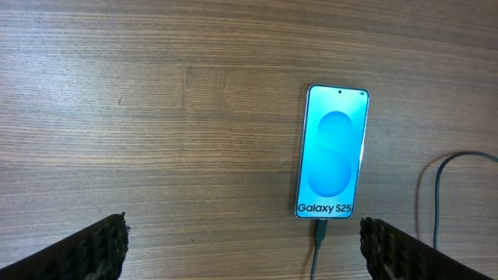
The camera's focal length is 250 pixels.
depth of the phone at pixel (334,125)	0.268 metres
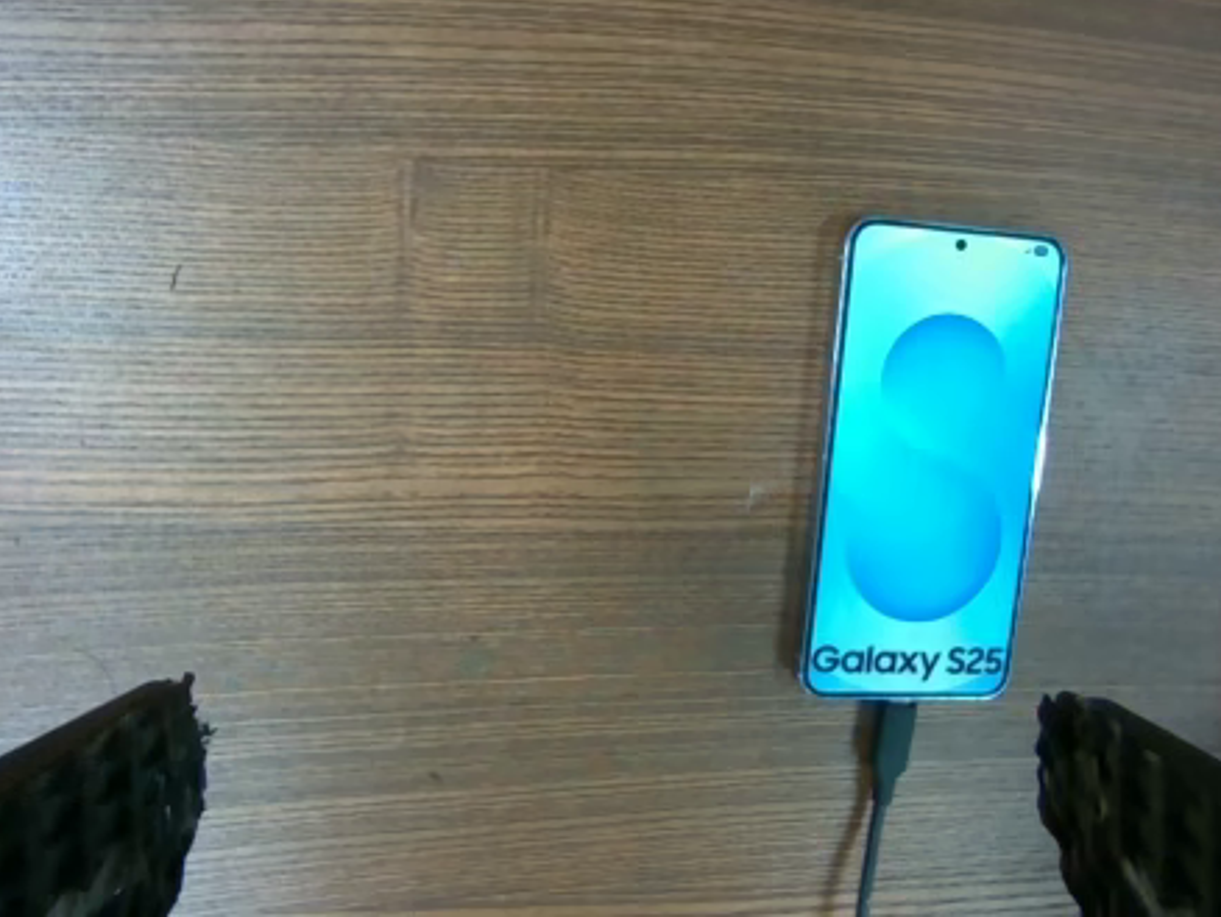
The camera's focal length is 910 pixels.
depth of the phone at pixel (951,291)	0.266 metres
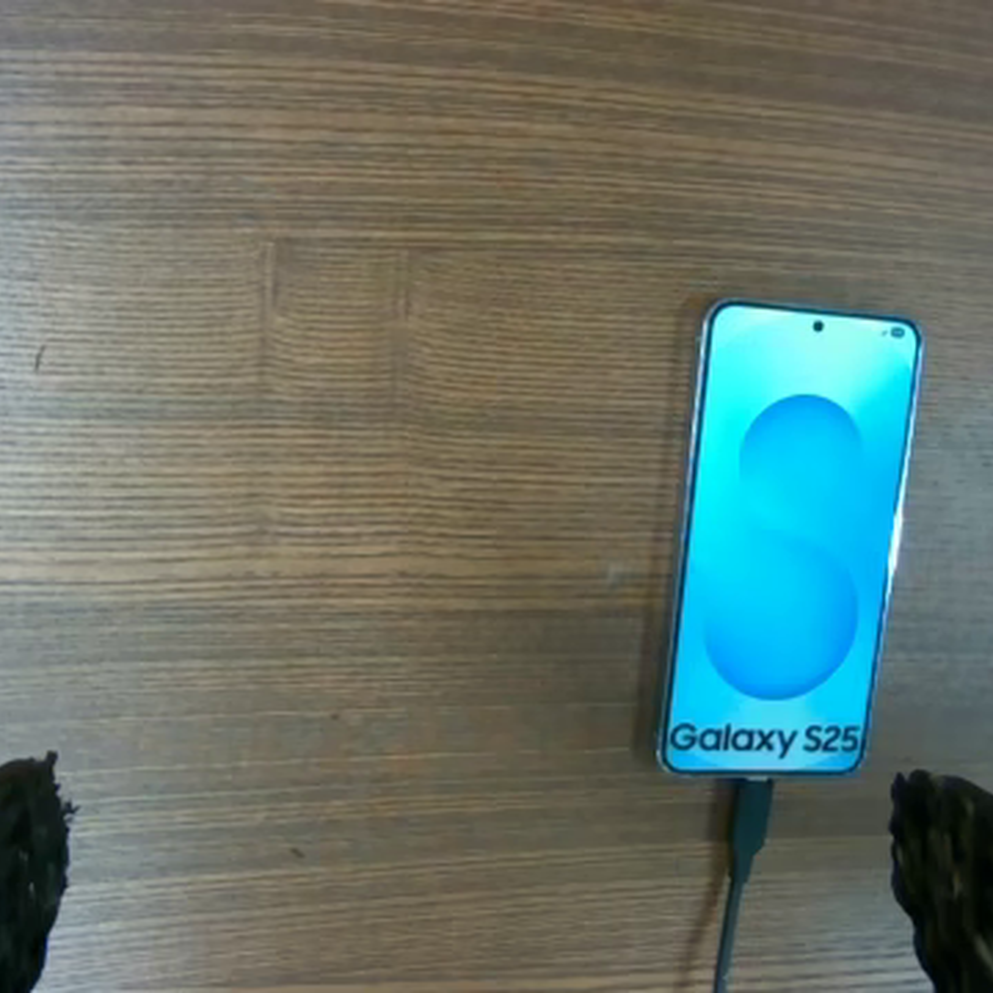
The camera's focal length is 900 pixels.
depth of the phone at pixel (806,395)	0.266 metres
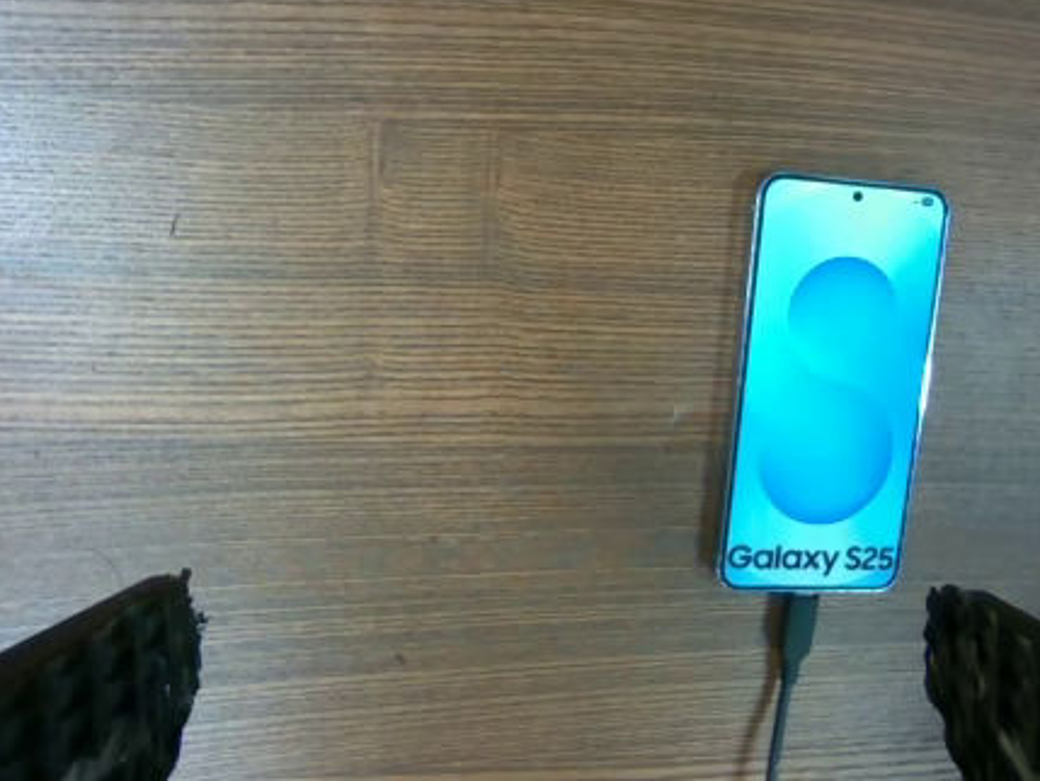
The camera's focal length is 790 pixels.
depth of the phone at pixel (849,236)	0.266 metres
